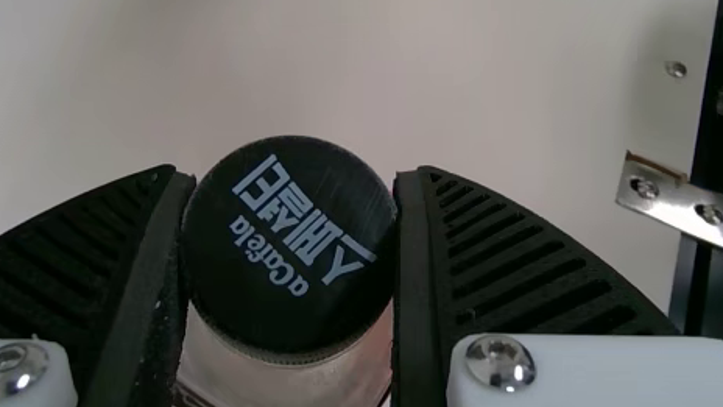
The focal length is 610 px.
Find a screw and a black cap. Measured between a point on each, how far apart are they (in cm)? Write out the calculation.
Screw: at (644, 186), depth: about 35.9 cm
Black cap: at (287, 222), depth: about 10.7 cm
Offset in the image plane: about 19.1 cm
Depth offset = 35.9 - 10.7 = 25.2 cm
Total distance = sqrt(offset in the image plane^2 + depth offset^2) = sqrt(19.1^2 + 25.2^2) = 31.6 cm
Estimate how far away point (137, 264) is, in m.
0.094
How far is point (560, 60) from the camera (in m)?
0.399
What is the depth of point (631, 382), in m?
0.066
